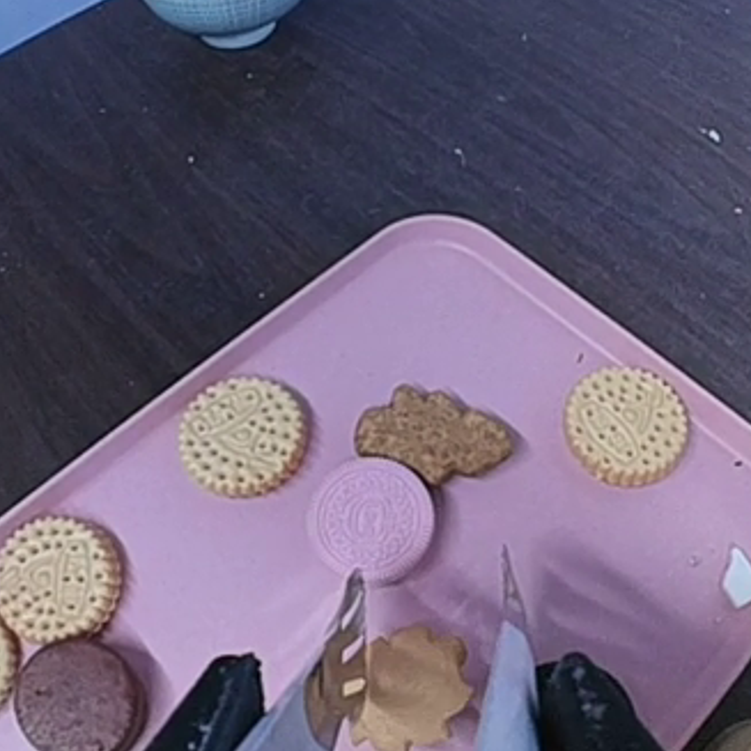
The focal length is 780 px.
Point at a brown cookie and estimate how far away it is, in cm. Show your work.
Position in the image: (446, 439)
Endpoints: (369, 409), (498, 465)
Apparent span = √((498 − 369)² + (465 − 409)²) = 141 px
True span ≈ 5.1 cm
Distance from the camera = focal length × true span ÷ apparent span = 780 × 5.1 ÷ 141 = 28.2 cm
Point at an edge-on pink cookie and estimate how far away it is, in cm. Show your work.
Position in the image: (368, 520)
Endpoints: (313, 499), (431, 538)
Apparent span = √((431 − 313)² + (538 − 499)²) = 124 px
True span ≈ 4.3 cm
Distance from the camera = focal length × true span ÷ apparent span = 780 × 4.3 ÷ 124 = 27.0 cm
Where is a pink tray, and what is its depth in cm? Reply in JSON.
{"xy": [435, 306], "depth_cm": 32.3}
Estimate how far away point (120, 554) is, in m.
0.26
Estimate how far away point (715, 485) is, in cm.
26.9
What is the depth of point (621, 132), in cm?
39.4
